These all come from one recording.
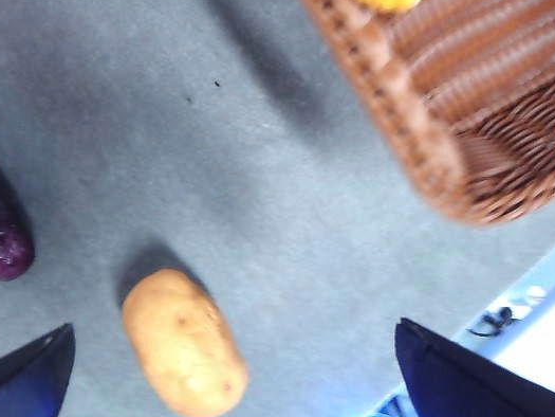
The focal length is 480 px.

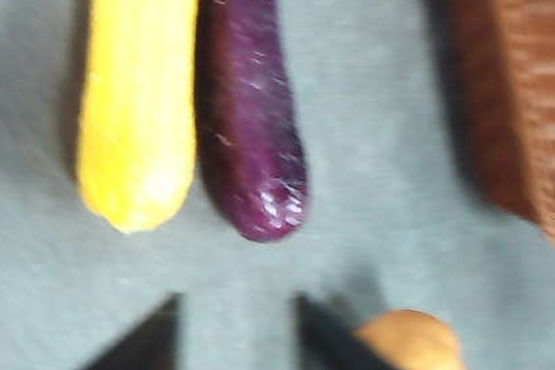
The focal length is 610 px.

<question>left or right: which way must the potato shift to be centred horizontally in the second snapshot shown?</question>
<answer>left</answer>
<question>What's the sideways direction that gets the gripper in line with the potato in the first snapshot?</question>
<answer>left</answer>
